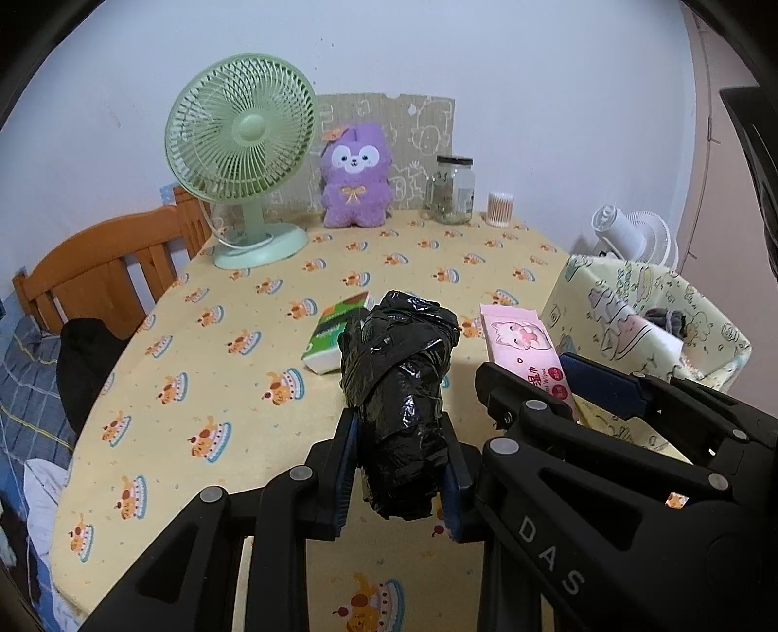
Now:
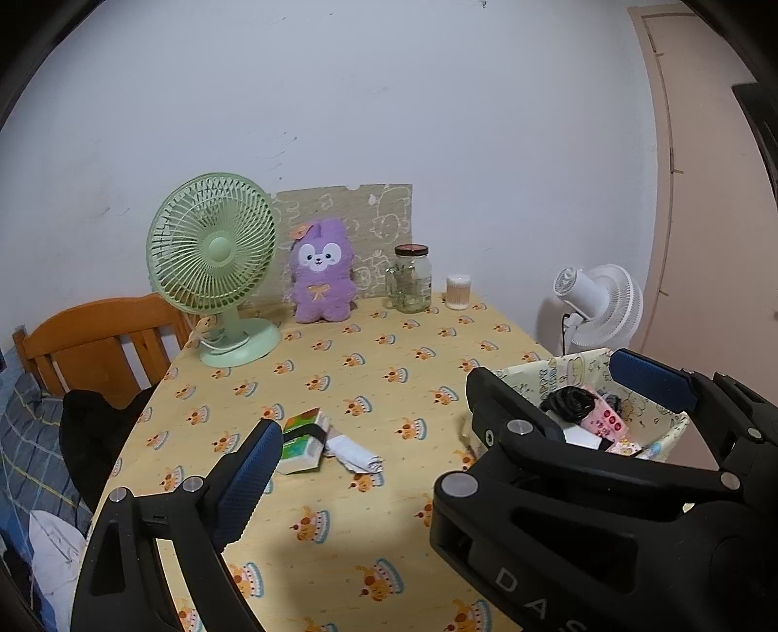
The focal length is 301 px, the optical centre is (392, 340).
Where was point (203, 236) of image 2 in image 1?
[233, 115]
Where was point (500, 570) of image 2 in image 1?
on the gripper
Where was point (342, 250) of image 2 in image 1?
[380, 153]
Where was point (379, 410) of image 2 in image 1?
hidden
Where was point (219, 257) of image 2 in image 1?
[251, 136]
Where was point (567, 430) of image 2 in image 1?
[650, 335]
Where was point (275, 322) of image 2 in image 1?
[302, 226]
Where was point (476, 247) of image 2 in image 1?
[517, 170]
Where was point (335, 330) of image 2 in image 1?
[370, 234]
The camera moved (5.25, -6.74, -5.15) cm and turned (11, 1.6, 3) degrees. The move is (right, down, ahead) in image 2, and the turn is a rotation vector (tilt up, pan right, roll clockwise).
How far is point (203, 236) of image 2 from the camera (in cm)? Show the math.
Match in image 1: (233, 115)
Lens distortion: too large to triangulate
Depth: about 34.7 cm
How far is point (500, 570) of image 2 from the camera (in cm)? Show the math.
Match in image 1: it moves with the camera, so can't triangulate
Depth: about 4.5 cm
